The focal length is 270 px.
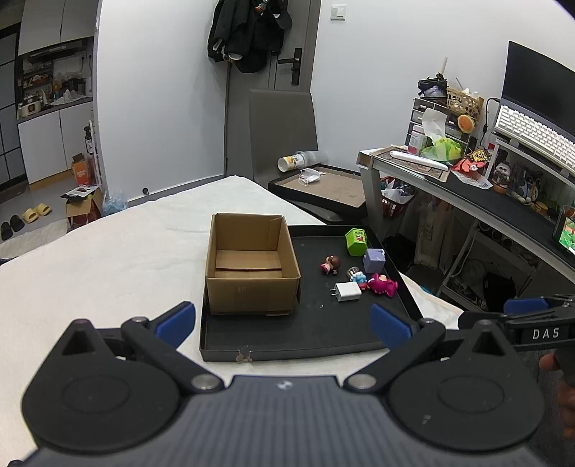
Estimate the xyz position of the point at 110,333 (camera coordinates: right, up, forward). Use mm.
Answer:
(-65, -36, 81)

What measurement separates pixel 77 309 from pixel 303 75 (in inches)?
52.04

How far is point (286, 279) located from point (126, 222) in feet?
1.75

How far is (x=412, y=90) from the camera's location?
2.673 ft

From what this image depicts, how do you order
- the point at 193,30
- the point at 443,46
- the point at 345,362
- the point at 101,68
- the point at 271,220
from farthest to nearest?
the point at 193,30, the point at 101,68, the point at 443,46, the point at 271,220, the point at 345,362

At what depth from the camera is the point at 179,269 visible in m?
0.54

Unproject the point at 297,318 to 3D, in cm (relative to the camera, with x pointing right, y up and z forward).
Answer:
(2.6, -14.1, 46.4)

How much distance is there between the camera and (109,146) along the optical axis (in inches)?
50.36

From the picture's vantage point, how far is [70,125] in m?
1.73

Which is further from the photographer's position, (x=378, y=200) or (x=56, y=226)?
(x=56, y=226)

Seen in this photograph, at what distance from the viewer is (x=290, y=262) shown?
1.573 feet

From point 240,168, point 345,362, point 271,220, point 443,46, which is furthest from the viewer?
point 240,168

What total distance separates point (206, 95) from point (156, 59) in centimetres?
45.1

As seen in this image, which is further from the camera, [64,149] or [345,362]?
[64,149]

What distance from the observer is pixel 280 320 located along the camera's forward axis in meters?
0.46

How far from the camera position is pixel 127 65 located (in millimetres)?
1092

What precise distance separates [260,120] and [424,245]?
784mm

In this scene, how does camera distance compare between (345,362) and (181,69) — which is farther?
(181,69)

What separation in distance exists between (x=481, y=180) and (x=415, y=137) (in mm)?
225

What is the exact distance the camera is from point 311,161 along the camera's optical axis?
3.767ft

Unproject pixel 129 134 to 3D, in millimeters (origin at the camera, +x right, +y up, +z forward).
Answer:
(-928, 636, 1332)

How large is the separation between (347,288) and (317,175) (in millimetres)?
646

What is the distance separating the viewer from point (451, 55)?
0.63 meters
